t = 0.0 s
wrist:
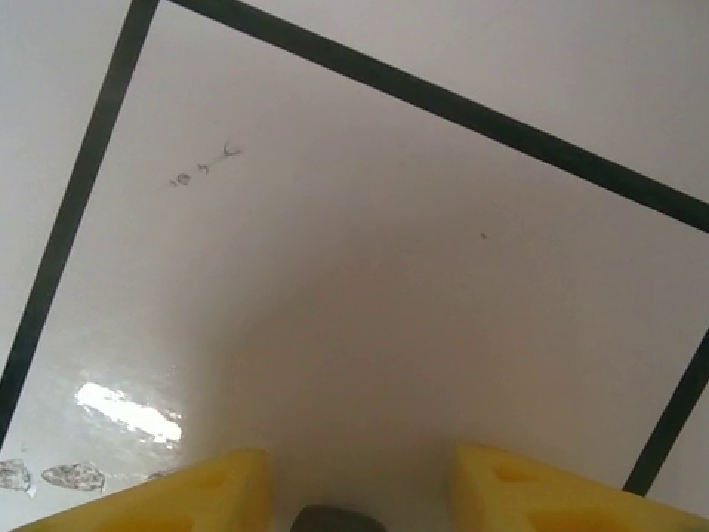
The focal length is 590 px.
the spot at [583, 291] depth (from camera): 3.5 inches
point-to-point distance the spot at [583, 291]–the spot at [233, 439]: 2.4 inches
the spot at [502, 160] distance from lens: 3.4 inches
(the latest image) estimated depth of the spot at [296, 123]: 3.4 inches
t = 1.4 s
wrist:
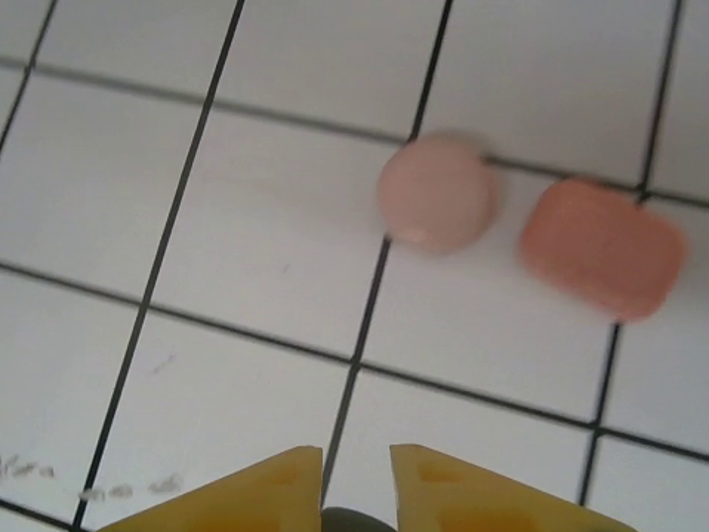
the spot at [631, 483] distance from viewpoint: 9.0 inches
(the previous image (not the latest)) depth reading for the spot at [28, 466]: 3.8 inches
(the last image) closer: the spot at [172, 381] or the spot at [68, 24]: The spot at [172, 381]
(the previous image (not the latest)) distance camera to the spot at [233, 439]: 3.7 inches
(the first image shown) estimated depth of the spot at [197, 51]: 3.4 inches
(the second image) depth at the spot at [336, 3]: 11.0 inches
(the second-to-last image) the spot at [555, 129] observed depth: 3.4 inches
